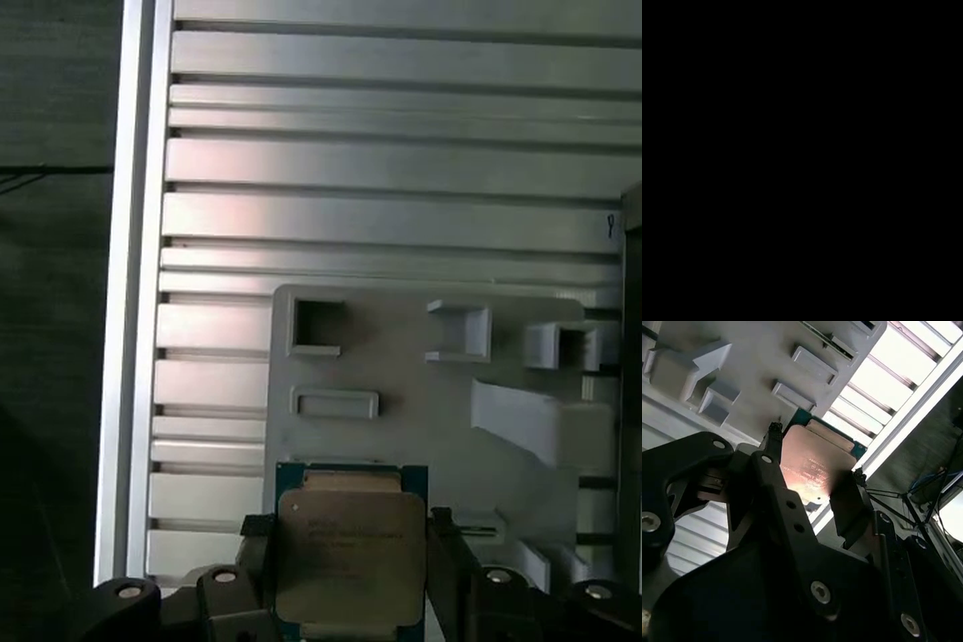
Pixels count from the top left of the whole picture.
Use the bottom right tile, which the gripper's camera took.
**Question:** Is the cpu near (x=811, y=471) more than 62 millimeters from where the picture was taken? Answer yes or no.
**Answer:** yes

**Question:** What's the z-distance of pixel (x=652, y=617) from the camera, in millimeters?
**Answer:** roughly 51 millimeters

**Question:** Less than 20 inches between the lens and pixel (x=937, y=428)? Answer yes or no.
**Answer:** no

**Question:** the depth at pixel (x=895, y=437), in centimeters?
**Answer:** roughly 37.8 centimeters

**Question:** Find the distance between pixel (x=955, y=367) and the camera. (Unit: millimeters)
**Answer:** roughly 329 millimeters

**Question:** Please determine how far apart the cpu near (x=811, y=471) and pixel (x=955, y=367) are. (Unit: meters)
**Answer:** roughly 0.290 meters

